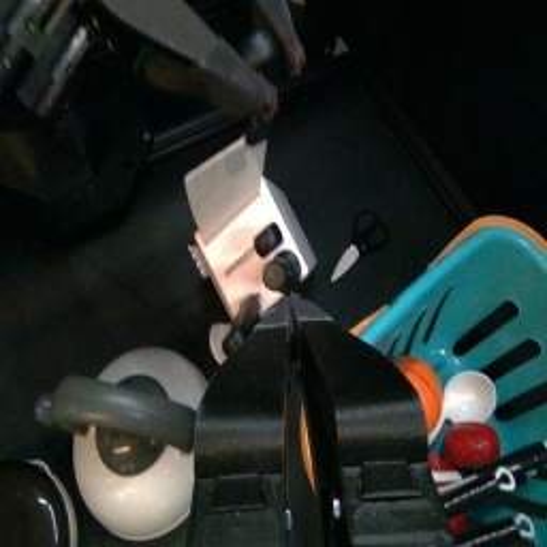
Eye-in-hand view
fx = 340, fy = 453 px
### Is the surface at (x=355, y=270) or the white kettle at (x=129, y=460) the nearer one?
The white kettle at (x=129, y=460) sits closer.

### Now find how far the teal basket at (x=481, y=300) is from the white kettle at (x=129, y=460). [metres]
I'd say 0.33 metres.

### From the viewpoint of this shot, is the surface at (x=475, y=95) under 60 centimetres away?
yes

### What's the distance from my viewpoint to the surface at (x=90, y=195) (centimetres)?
Maybe 38 centimetres.

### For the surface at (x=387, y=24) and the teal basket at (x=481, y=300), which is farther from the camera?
Farther: the surface at (x=387, y=24)

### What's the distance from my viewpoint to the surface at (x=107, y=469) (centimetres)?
Approximately 25 centimetres.

